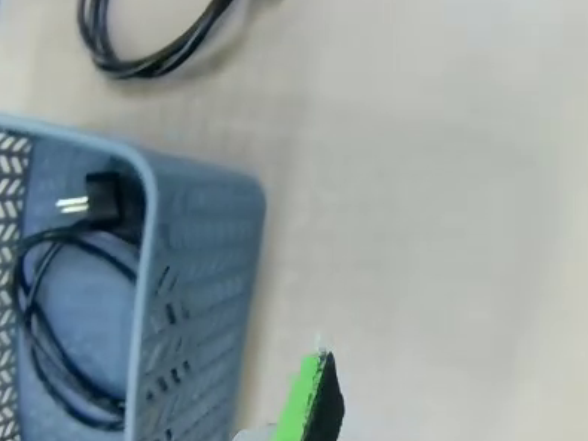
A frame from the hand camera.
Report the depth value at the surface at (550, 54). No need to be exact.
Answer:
263 mm
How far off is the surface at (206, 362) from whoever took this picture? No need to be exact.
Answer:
282 mm
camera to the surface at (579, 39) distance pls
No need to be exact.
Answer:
256 mm
